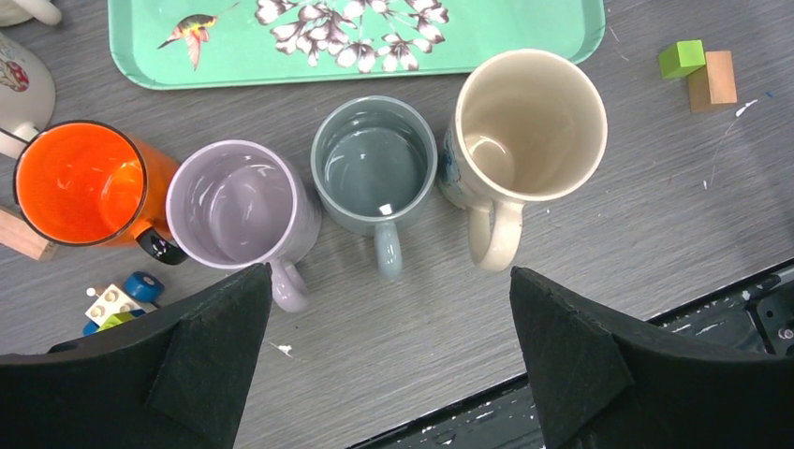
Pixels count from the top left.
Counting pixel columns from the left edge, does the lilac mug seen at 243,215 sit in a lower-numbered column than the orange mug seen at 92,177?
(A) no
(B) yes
A
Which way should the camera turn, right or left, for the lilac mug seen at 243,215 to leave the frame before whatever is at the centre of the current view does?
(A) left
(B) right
B
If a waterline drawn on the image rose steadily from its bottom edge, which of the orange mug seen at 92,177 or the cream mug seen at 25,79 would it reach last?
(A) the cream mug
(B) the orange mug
A
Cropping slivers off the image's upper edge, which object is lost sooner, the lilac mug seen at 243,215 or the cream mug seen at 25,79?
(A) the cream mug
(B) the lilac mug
A
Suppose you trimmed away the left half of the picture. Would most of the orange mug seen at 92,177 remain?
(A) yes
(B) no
B
